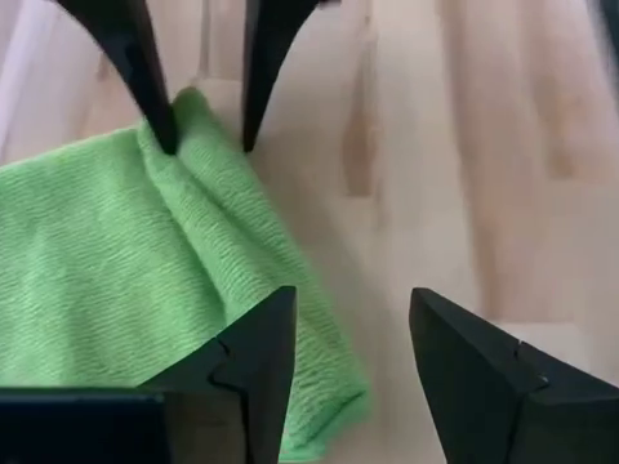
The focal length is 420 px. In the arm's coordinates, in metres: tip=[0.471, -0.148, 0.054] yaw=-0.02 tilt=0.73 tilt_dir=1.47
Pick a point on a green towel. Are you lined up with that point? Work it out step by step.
Green towel: at (94, 255)
Going straight down, the gripper lands at: (342, 335)
Error right in the picture ≈ -0.102 m
Error up in the picture ≈ 0.034 m
Picture right, in the arm's axes = (cos(yaw), sin(yaw)) = (cos(-0.02), sin(-0.02)) = (1.000, -0.020)
Picture up, in the arm's axes = (-sin(yaw), cos(yaw)) = (0.020, 1.000)
Move = error right * picture right + error up * picture up = -0.102 * (1.000, -0.020) + 0.034 * (0.020, 1.000) = (-0.101, 0.036) m
Target = tip + move = (0.471, -0.148) + (-0.101, 0.036) = (0.370, -0.112) m
Length of the move = sqrt((-0.101)^2 + 0.036^2) = 0.107 m
Lined up (within 0.02 m)? 0.107 >= 0.02, so no
